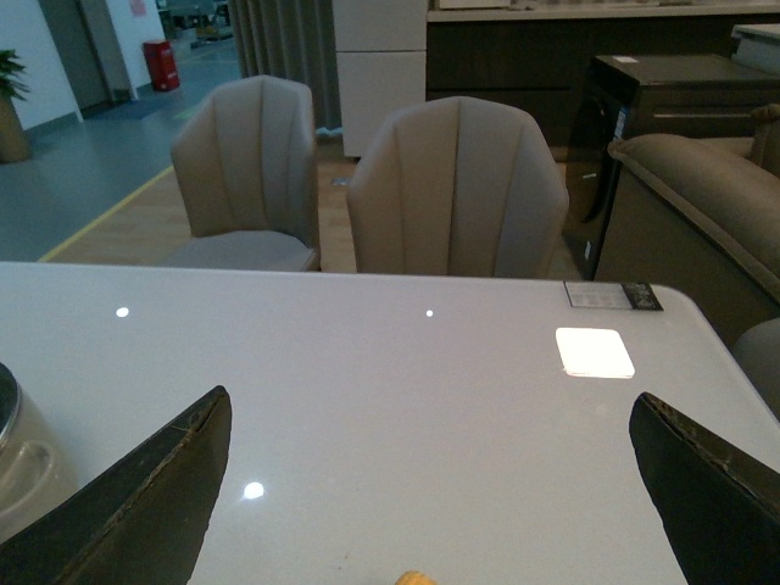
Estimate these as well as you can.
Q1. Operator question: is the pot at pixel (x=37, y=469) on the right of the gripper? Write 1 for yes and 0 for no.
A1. 0

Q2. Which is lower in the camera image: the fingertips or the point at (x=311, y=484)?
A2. the point at (x=311, y=484)

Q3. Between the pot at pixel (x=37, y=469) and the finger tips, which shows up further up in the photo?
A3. the finger tips

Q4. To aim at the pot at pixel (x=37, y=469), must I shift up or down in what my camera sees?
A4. down

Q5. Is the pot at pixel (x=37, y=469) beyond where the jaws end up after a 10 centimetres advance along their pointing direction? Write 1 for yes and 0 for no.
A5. 1

